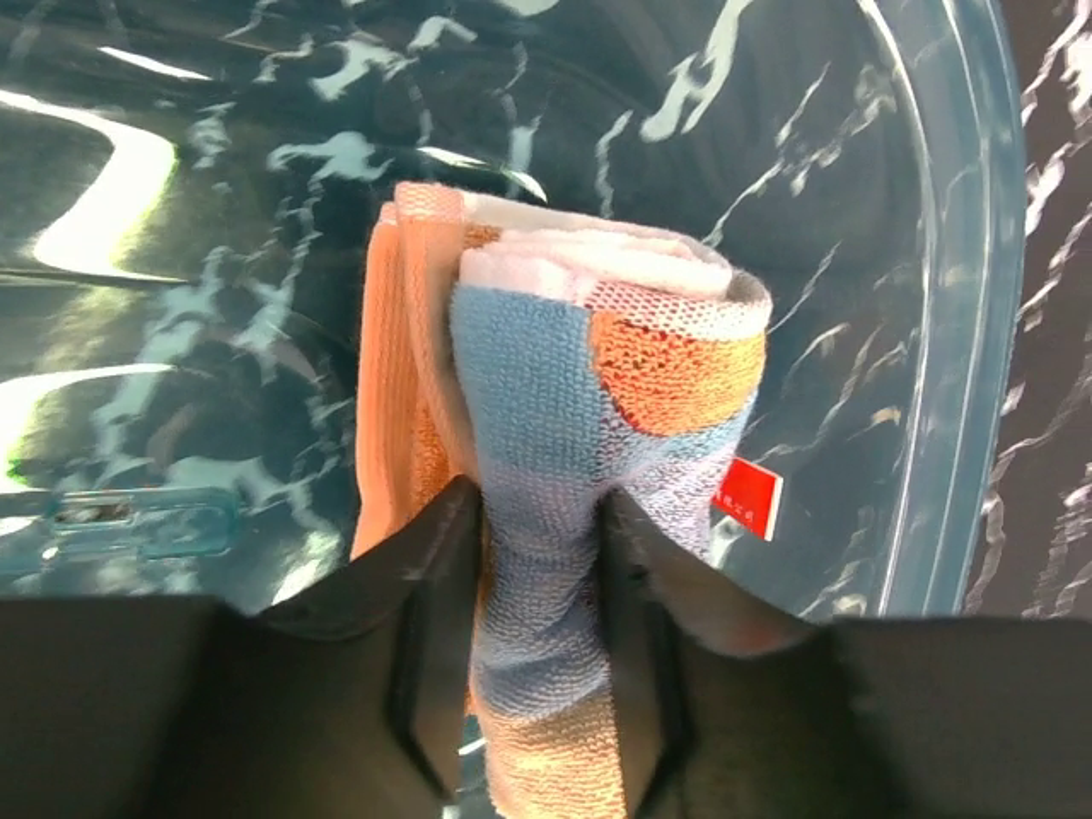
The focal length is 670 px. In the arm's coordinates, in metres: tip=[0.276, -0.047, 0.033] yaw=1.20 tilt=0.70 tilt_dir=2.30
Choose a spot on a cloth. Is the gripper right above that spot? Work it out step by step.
Cloth: pixel (586, 357)
Spot straight below the gripper: (539, 502)
Offset right in the picture: about -0.002 m
Offset up in the picture: about 0.037 m
Picture right, in the arm's axes = (cos(yaw), sin(yaw)) = (cos(1.20), sin(1.20)) = (0.362, 0.932)
Picture up, in the arm's axes = (-sin(yaw), cos(yaw)) = (-0.932, 0.362)
Move = offset right * picture right + offset up * picture up = -0.002 * (0.362, 0.932) + 0.037 * (-0.932, 0.362) = (-0.035, 0.012) m
Target = tip + move = (0.276, -0.047) + (-0.035, 0.012) = (0.241, -0.035) m
Length of the move = sqrt((-0.035)^2 + 0.012^2) = 0.037 m
Lined up (within 0.02 m)? 0.037 >= 0.02, so no
